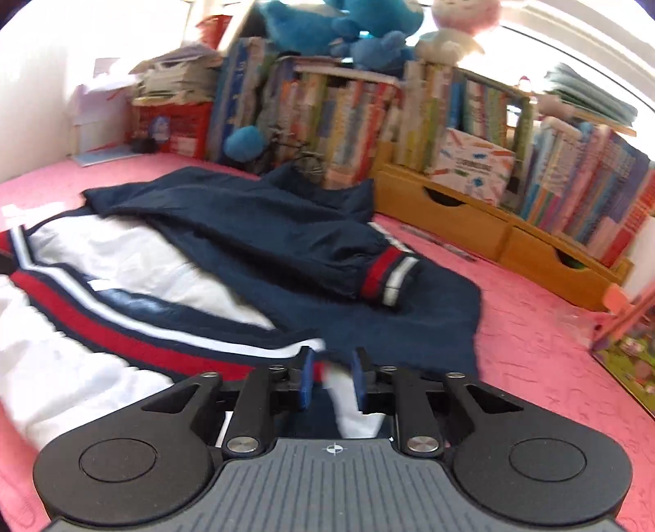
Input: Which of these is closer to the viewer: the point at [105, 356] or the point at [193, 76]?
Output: the point at [105, 356]
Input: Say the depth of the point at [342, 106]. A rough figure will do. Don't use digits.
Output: fifty centimetres
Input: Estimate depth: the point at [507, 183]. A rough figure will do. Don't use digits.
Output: forty-four centimetres
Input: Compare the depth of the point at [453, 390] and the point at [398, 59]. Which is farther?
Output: the point at [398, 59]
